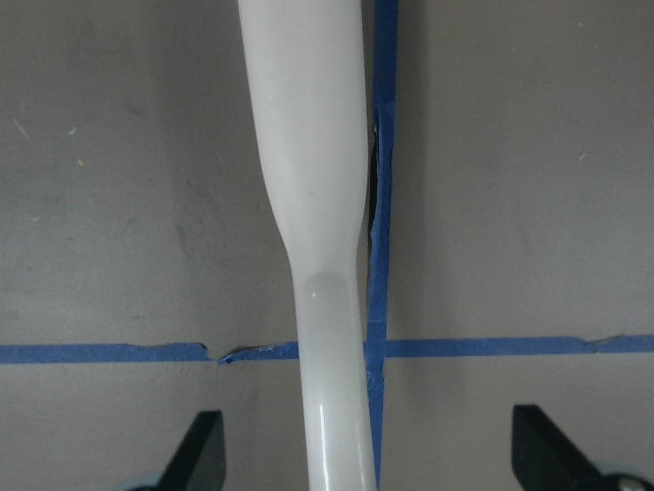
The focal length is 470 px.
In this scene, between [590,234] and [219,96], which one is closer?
[219,96]

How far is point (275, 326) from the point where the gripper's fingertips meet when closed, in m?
0.083

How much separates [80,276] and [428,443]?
19.5 cm

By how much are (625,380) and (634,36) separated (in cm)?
17.0

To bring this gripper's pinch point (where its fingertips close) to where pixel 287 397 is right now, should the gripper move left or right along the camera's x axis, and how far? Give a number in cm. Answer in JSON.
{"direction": "left", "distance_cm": 3.3}

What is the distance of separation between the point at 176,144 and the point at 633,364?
253mm

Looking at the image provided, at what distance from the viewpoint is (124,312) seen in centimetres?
22.6

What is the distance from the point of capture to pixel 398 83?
20.3cm

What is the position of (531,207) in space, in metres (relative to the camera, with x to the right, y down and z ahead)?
(0.095, -0.019, 0.222)

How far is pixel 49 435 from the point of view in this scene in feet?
0.791

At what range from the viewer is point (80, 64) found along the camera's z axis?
19.7cm

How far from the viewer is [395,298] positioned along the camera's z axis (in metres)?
0.230

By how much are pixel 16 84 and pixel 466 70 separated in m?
0.190

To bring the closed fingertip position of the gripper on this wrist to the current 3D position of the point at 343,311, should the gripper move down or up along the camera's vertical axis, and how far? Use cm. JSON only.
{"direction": "up", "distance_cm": 3.5}

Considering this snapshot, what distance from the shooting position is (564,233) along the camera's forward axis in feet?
0.743

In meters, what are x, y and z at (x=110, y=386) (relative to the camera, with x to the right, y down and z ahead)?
(-0.108, 0.069, 0.236)

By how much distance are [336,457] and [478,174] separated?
135 millimetres

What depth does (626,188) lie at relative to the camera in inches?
8.75

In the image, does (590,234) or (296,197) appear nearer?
(296,197)

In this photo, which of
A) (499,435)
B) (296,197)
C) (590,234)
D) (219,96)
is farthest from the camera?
(499,435)

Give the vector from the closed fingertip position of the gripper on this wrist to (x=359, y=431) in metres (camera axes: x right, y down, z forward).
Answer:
(-0.001, 0.007, 0.005)

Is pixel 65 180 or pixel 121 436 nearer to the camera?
pixel 65 180

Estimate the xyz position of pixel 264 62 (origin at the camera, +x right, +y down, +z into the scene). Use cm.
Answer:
(-2.1, -6.0, 15.4)

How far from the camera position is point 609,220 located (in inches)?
8.89

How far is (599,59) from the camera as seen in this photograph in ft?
0.676

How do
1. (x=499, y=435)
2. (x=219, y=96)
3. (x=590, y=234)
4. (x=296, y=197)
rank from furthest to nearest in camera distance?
(x=499, y=435)
(x=590, y=234)
(x=219, y=96)
(x=296, y=197)

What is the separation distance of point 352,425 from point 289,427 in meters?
0.092
